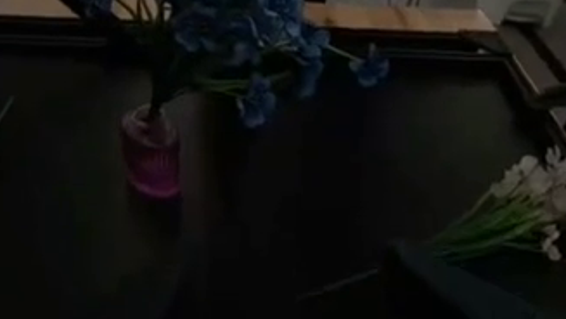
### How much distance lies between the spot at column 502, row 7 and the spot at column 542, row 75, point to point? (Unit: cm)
approx. 44.6 cm

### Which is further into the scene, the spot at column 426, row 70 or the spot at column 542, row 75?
the spot at column 542, row 75

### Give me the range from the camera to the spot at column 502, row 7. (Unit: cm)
approx. 271.4 cm

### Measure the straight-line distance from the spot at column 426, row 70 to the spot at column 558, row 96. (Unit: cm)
approx. 16.6 cm

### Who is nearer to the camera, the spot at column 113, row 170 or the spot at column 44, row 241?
the spot at column 44, row 241

